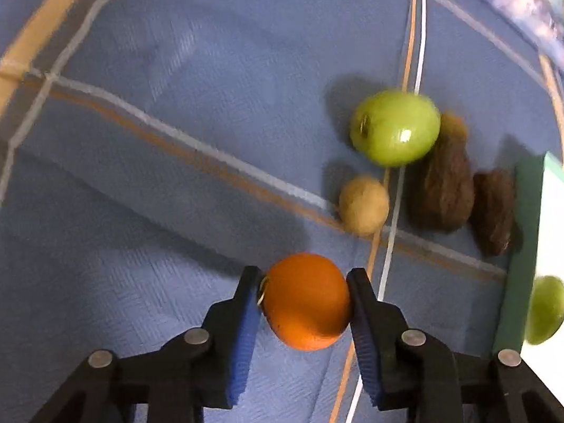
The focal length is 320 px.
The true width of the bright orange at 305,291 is 0.03 m.
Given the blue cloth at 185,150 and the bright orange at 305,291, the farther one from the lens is the blue cloth.
